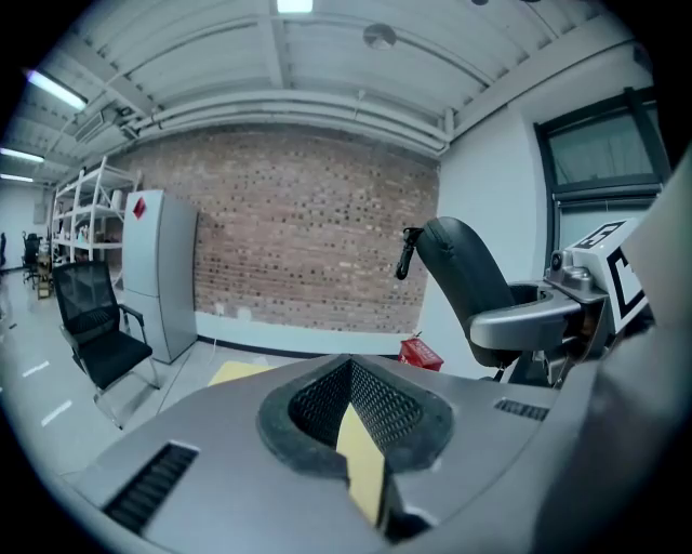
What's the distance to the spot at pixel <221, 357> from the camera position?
1.33 meters
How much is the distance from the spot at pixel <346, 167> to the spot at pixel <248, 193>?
1.02 meters
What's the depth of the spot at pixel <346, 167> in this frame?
1.49 meters
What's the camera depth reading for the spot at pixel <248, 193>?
1.37 meters
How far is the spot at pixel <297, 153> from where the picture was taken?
1.39 meters
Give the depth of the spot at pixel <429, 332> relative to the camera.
1.65 meters
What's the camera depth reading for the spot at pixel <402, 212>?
1.65 meters
